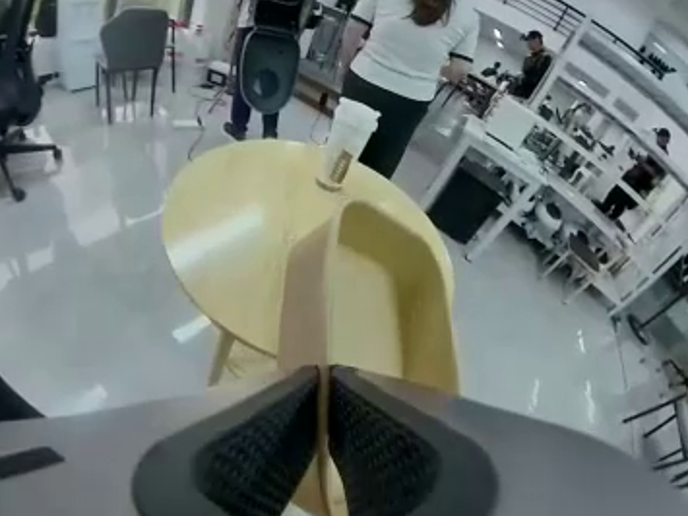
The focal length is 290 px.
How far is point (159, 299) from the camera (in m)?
1.081
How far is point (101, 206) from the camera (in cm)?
128.3
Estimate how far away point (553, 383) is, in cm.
140.9
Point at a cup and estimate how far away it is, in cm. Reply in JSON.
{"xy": [355, 121], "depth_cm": 54.8}
